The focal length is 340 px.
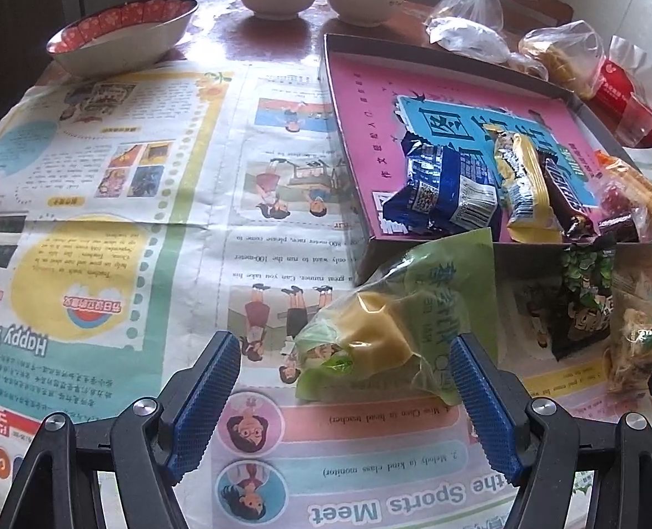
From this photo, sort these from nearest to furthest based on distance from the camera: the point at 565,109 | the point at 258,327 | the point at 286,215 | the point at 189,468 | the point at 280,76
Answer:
the point at 189,468
the point at 258,327
the point at 286,215
the point at 280,76
the point at 565,109

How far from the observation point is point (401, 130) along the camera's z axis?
226mm

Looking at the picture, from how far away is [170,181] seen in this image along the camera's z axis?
0.18 meters

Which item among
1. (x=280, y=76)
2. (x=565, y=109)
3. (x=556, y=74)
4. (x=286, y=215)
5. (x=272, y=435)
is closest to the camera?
(x=272, y=435)

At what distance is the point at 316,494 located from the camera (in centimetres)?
11.1

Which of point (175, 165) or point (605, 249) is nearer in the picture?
point (605, 249)

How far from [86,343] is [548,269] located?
0.805 ft

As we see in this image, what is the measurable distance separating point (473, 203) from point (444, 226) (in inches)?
0.74

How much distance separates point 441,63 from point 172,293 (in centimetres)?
30.3

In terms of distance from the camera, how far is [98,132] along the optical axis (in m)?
0.20

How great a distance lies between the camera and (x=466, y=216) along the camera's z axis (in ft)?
0.52

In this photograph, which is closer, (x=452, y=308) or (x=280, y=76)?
(x=452, y=308)

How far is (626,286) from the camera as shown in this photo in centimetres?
16.4

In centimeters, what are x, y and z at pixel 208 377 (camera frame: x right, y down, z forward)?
(-3.4, 3.3, 9.2)

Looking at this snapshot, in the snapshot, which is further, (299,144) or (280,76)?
(280,76)

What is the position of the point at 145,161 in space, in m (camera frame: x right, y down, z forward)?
(-0.117, -0.064, 0.191)

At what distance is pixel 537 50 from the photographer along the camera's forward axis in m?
0.37

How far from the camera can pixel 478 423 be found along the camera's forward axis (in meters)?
0.08

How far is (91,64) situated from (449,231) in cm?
32.3

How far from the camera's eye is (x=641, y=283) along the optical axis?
0.16 m

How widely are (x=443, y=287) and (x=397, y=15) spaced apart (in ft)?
1.76

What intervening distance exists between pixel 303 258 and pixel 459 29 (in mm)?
373

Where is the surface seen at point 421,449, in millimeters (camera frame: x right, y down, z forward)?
(38, 78, 125)
